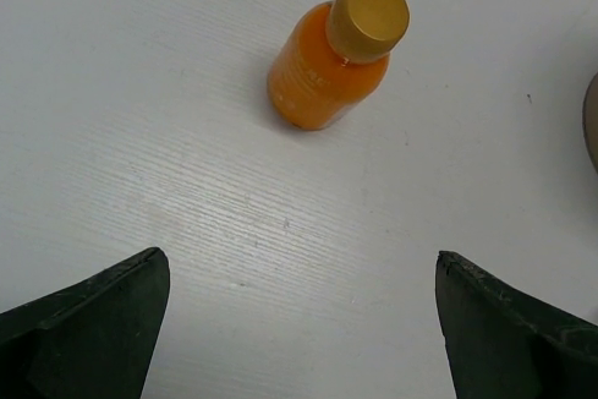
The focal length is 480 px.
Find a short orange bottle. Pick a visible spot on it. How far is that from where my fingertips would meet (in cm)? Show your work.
Where the fingertips would meet: at (299, 259), depth: about 14.9 cm
Short orange bottle: at (330, 65), depth: about 27.6 cm
Forward = object depth - fingertip depth = 27.6 - 14.9 = 12.7 cm
Right of the fingertips: about 1.3 cm
Down from the fingertips: about -9.7 cm
Straight-line distance = sqrt(forward^2 + right^2 + down^2) = sqrt(12.7^2 + 1.3^2 + (-9.7)^2) = 16.0 cm
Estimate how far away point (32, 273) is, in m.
0.282
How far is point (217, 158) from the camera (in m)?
0.330
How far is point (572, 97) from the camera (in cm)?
45.2
